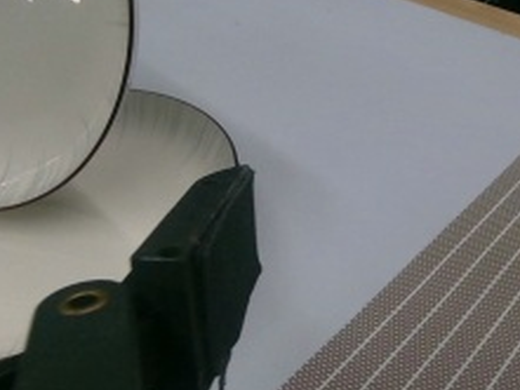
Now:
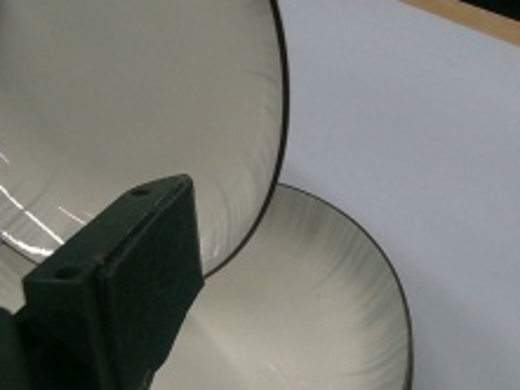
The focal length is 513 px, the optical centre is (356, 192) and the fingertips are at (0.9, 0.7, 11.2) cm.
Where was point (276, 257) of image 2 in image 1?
[146, 150]
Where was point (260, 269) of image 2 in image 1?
[131, 161]
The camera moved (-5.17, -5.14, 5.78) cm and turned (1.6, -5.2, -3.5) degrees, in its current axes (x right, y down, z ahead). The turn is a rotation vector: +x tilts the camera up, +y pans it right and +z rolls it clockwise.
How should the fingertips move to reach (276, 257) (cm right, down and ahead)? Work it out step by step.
In image 1: (146, 150)
Lens distortion: small
Without the rotation = (146, 150) rotated by (-1.6, 5.2, 3.5) degrees = (201, 155)
Parallax in y = 155 − 257 = -102 px
Pixels from centre = 155 − 192 = -37 px
Depth = (focal length × move down − pixels from centre × move ahead) ÷ parallax = (513 × (-5.14) − (-37) × 5.78) ÷ (-102) = (-2636.82 − (-213.86)) ÷ (-102) = -2422.96 ÷ (-102) = 23.8 cm
Right of the camera = (x − centre x) × depth ÷ focal length = (276 − 356) × 23.8 ÷ 513 = -3.7 cm
Down from the camera = (y − centre y) × depth ÷ focal length = (257 − 192) × 23.8 ÷ 513 = 3.0 cm
From the fingertips = (right, down, depth) − fingertips = (-3.7, 3.0, 23.8) − (0.9, 0.7, 11.2) = (-4.6, 2.3, 12.6) cm
Would the fingertips close on that exact spot? no
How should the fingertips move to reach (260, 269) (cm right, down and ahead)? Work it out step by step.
In image 1: (131, 161)
Lens distortion: small
Without the rotation = (131, 161) rotated by (-1.6, 5.2, 3.5) degrees = (187, 164)
Parallax in y = 164 − 269 = -105 px
Pixels from centre = 164 − 192 = -28 px
Depth = (focal length × move down − pixels from centre × move ahead) ÷ parallax = (513 × (-5.14) − (-28) × 5.78) ÷ (-105) = (-2636.82 − (-161.84)) ÷ (-105) = -2474.98 ÷ (-105) = 23.6 cm
Right of the camera = (x − centre x) × depth ÷ focal length = (260 − 356) × 23.6 ÷ 513 = -4.4 cm
Down from the camera = (y − centre y) × depth ÷ focal length = (269 − 192) × 23.6 ÷ 513 = 3.5 cm
From the fingertips = (right, down, depth) − fingertips = (-4.4, 3.5, 23.6) − (0.9, 0.7, 11.2) = (-5.3, 2.8, 12.4) cm
Would the fingertips close on that exact spot? no
